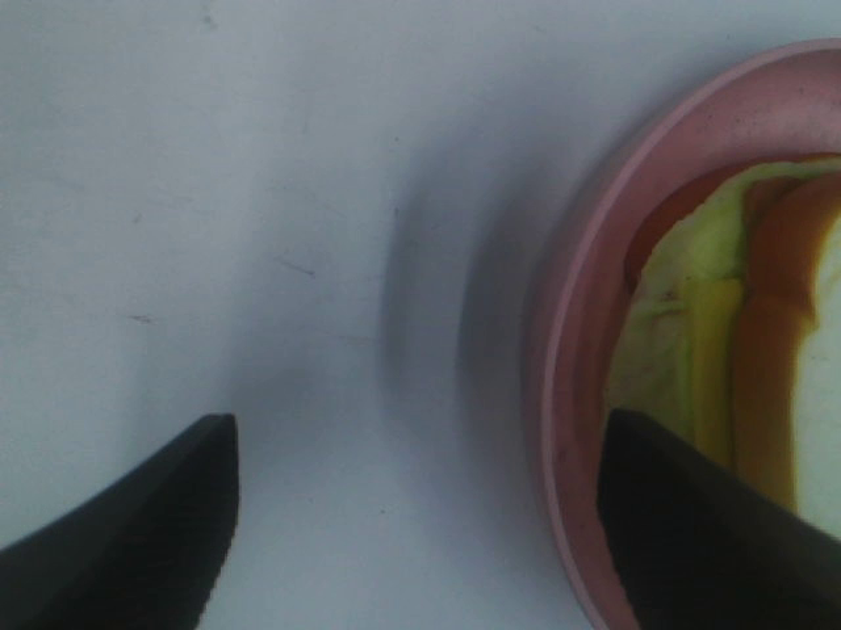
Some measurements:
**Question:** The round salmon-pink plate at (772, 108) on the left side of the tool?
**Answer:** no

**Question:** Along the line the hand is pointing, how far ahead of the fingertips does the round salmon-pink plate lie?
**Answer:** Approximately 0.104 m.

